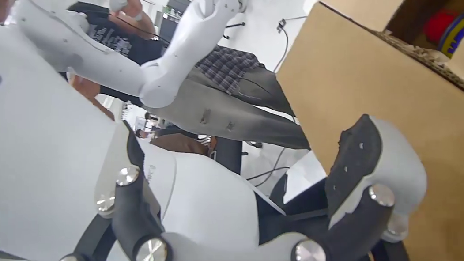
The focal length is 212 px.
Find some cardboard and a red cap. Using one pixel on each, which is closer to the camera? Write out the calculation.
Cardboard: pixel (452, 150), depth ≈ 11.1 cm
Red cap: pixel (441, 21), depth ≈ 21.9 cm
Compare the depths: 11.1 < 21.9
Closer: cardboard
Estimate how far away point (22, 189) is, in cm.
21.7
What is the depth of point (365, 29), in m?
0.19
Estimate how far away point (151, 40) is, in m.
0.81
